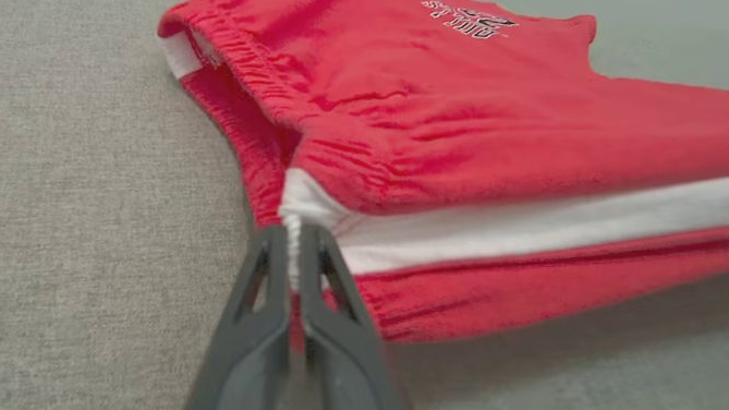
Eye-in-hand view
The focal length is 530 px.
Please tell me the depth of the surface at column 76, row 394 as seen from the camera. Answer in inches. 5.3 inches
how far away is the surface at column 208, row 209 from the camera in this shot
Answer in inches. 7.4 inches
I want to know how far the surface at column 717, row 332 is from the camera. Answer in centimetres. 21.6 centimetres
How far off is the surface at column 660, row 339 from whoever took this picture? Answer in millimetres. 205 millimetres
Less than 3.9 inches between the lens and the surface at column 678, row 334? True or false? false
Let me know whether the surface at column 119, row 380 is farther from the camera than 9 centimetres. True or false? true
